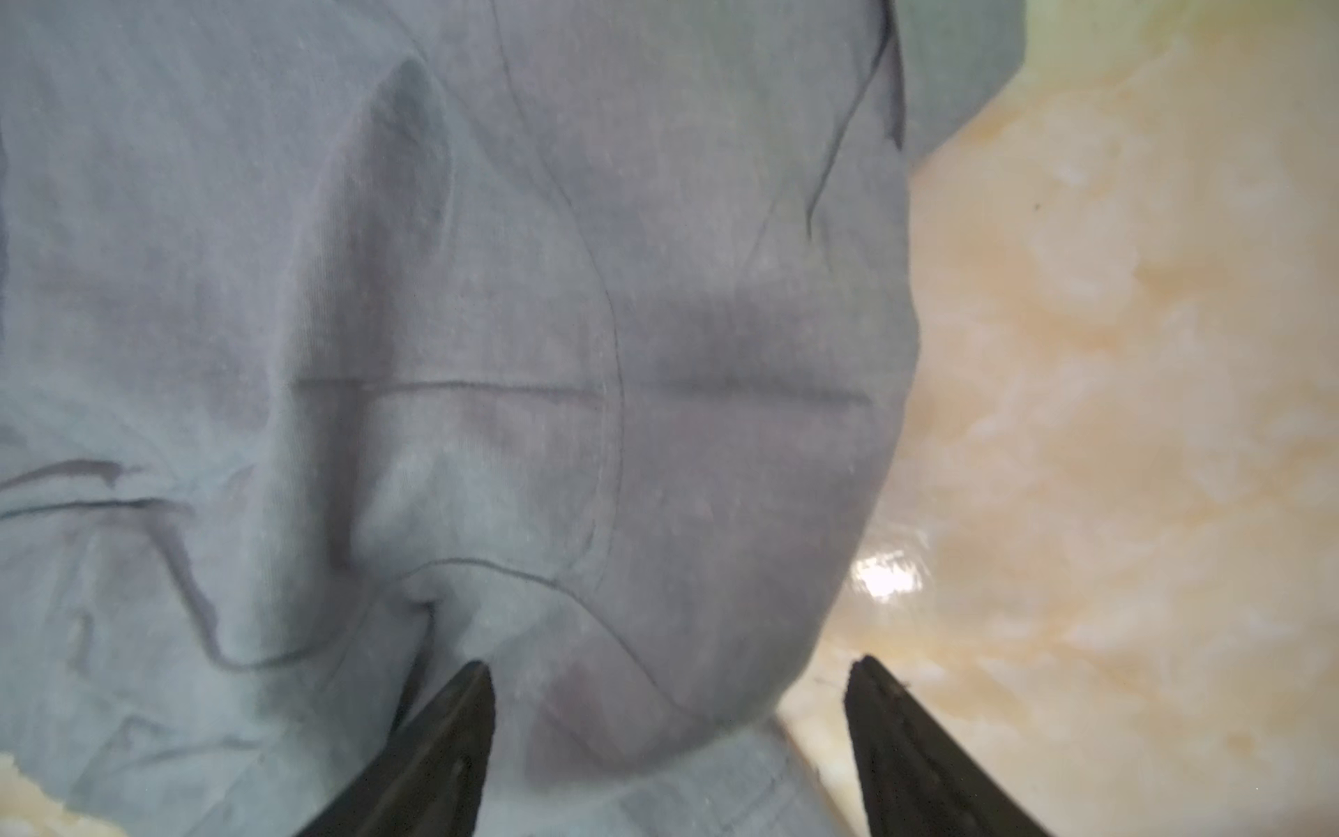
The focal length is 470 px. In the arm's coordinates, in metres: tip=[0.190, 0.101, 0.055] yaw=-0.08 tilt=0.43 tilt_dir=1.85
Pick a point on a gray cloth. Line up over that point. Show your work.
Gray cloth: pixel (457, 350)
Where the gripper would land: (684, 594)
Error right in the picture ~ -0.064 m
Error up in the picture ~ 0.067 m
Picture right, in the arm's axes = (cos(yaw), sin(yaw)) = (cos(-0.08), sin(-0.08)) = (0.997, -0.080)
Picture up, in the arm's axes = (-sin(yaw), cos(yaw)) = (0.080, 0.997)
Move = error right * picture right + error up * picture up = -0.064 * (0.997, -0.080) + 0.067 * (0.080, 0.997) = (-0.058, 0.072) m
Goal = tip + move = (0.190, 0.101) + (-0.058, 0.072) = (0.132, 0.173) m
Distance to move = sqrt((-0.058)**2 + 0.072**2) = 0.092 m
Lined up before the move (within 0.02 m)? 0.092 >= 0.02, so no
